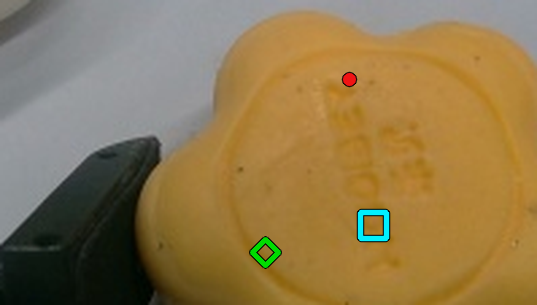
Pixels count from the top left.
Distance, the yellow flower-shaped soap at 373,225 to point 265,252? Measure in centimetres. About 1.2 cm
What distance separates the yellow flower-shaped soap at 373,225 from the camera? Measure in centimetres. About 6.4 cm
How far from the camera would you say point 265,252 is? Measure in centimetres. About 6.5 cm
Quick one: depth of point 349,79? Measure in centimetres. About 8.1 cm
